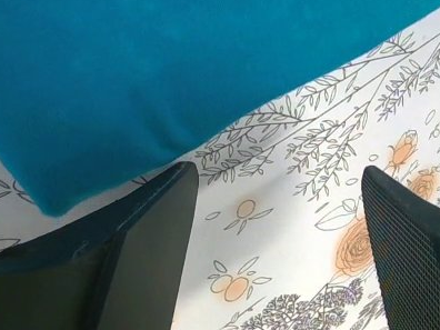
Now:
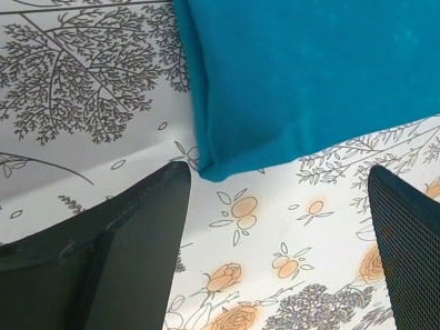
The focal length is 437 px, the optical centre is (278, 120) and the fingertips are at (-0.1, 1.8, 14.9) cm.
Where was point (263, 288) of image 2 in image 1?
[211, 318]
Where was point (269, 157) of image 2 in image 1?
[126, 166]
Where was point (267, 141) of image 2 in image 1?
[111, 143]
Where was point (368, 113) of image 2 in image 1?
[254, 74]
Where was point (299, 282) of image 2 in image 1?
[258, 299]
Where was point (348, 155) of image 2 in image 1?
[267, 134]
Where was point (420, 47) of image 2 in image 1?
out of view
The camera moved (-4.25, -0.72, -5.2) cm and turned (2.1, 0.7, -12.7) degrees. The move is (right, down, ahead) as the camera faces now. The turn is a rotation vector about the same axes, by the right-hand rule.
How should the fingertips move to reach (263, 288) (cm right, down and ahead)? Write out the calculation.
Match in image 1: (211, 318)
Lens distortion: small
Corrected for the turn = (211, 318) rotated by (-2.1, -0.7, 12.7) degrees = (160, 317)
Disparity in x = 160 − 263 = -103 px
Pixels from centre = 160 − 278 = -118 px
Depth = (focal length × move right − pixels from centre × move ahead) ÷ disparity = (437 × (-4.25) − (-118) × (-5.2)) ÷ (-103) = (-1857.25 − 613.6) ÷ (-103) = -2470.85 ÷ (-103) = 24.0 cm
Right of the camera = (x − centre x) × depth ÷ focal length = (263 − 278) × 24.0 ÷ 437 = -0.8 cm
Down from the camera = (y − centre y) × depth ÷ focal length = (288 − 120) × 24.0 ÷ 437 = 9.2 cm
Offset = (right, down, depth) − fingertips = (-0.8, 9.2, 24.0) − (-0.1, 1.8, 14.9) = (-0.7, 7.4, 9.1) cm
Is that point where the fingertips would close? no
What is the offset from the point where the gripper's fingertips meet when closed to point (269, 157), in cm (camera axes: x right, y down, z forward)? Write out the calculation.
Match in image 1: (126, 166)
Lens distortion: small
Corrected for the turn = (126, 166) rotated by (-2.1, -0.7, 12.7) degrees = (111, 147)
Disparity in x = 111 − 269 = -158 px
Pixels from centre = 111 − 278 = -167 px
Depth = (focal length × move right − pixels from centre × move ahead) ÷ disparity = (437 × (-4.25) − (-167) × (-5.2)) ÷ (-158) = (-1857.25 − 868.4) ÷ (-158) = -2725.65 ÷ (-158) = 17.3 cm
Right of the camera = (x − centre x) × depth ÷ focal length = (269 − 278) × 17.3 ÷ 437 = -0.4 cm
Down from the camera = (y − centre y) × depth ÷ focal length = (157 − 120) × 17.3 ÷ 437 = 1.5 cm
Offset = (right, down, depth) − fingertips = (-0.4, 1.5, 17.3) − (-0.1, 1.8, 14.9) = (-0.3, -0.3, 2.4) cm
Is that point where the fingertips would close? no
